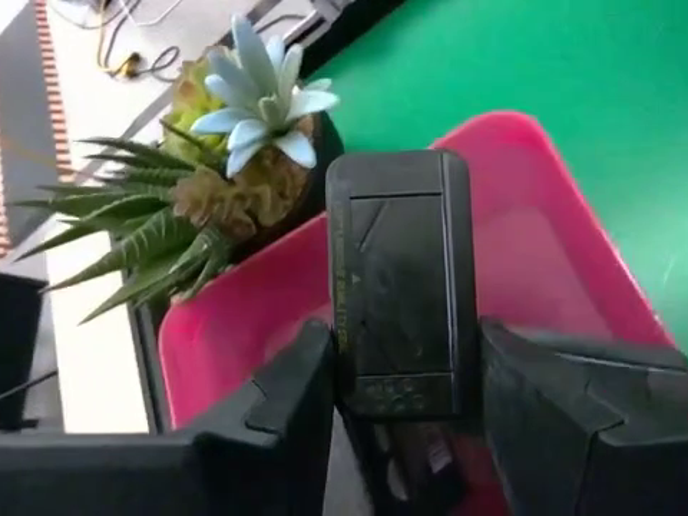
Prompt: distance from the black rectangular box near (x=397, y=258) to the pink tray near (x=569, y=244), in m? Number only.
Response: 0.134

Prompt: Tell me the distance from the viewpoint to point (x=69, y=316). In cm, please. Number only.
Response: 37.8

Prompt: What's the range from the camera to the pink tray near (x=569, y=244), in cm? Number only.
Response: 19.9

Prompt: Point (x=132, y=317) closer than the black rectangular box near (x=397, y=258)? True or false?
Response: False.

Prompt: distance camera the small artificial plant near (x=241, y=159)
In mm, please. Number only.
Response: 185

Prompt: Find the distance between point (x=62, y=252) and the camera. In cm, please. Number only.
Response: 40.3

